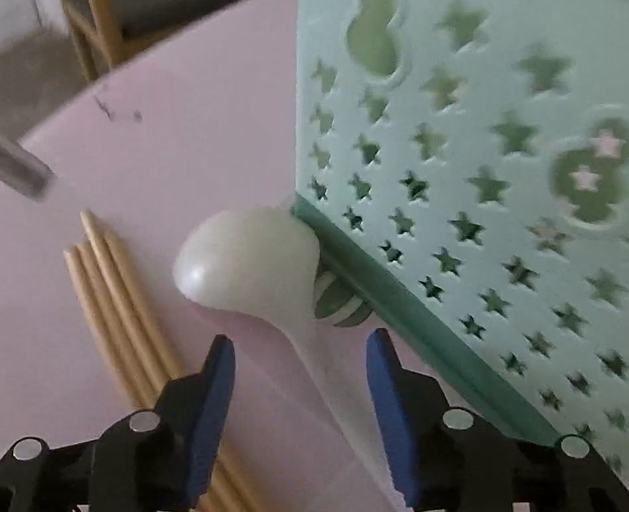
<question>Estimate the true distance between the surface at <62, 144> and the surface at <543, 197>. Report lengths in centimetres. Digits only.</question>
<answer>26.0</answer>
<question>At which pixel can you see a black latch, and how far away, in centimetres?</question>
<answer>not in frame</answer>
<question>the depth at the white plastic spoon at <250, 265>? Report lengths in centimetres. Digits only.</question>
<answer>14.3</answer>
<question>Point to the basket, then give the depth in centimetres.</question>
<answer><534, 140>, 6.4 centimetres</answer>
